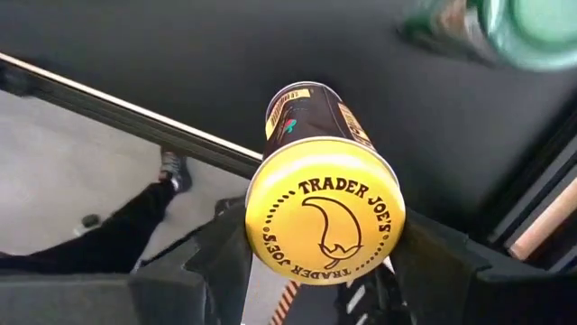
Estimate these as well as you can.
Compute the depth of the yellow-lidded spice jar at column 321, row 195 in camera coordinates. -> Maybe 3.2 inches.
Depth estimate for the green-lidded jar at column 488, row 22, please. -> It's 3.6 inches away.
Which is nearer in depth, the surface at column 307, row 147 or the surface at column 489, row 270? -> The surface at column 489, row 270 sits closer.
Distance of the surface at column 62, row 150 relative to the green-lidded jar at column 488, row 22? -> Roughly 55.0 inches.
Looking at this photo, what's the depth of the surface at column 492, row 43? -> Its depth is about 3.7 inches.
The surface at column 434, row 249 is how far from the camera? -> Roughly 2.9 inches.
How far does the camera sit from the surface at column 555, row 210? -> Maybe 9.0 inches.
